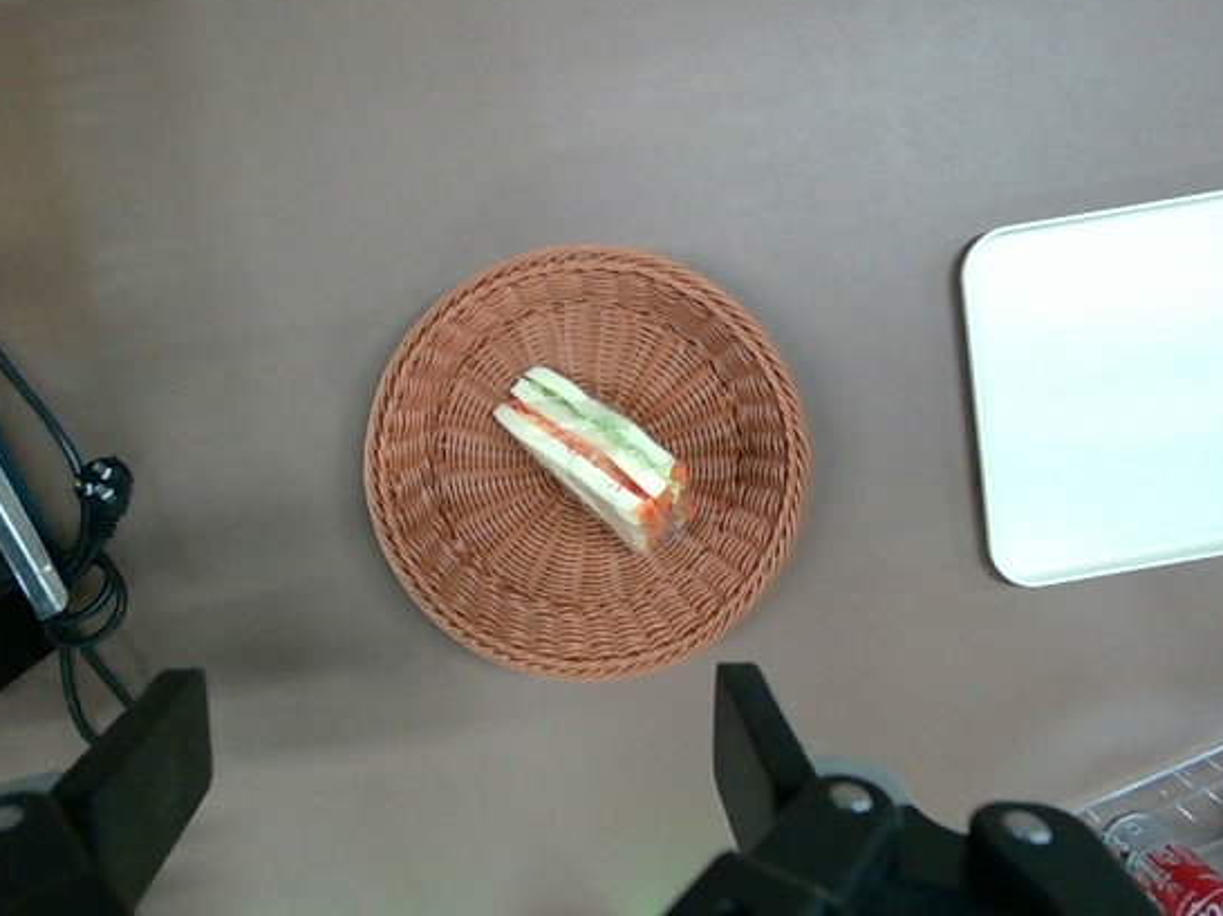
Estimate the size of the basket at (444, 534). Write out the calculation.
True span ≈ 29.3 cm
Edge pixels: (365, 436), (806, 488)
Span in the image = √((806 − 365)² + (488 − 436)²) = 444 px
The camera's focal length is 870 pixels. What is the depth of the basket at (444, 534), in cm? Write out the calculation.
Distance from the camera = focal length × true span ÷ span in the image = 870 × 29.3 ÷ 444 = 57.4 cm
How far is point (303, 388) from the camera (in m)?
0.621
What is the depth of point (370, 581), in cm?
64.0
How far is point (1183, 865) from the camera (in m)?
0.627
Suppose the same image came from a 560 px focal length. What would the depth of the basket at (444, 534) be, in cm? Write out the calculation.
Distance from the camera = focal length × true span ÷ span in the image = 560 × 29.3 ÷ 444 = 37.0 cm
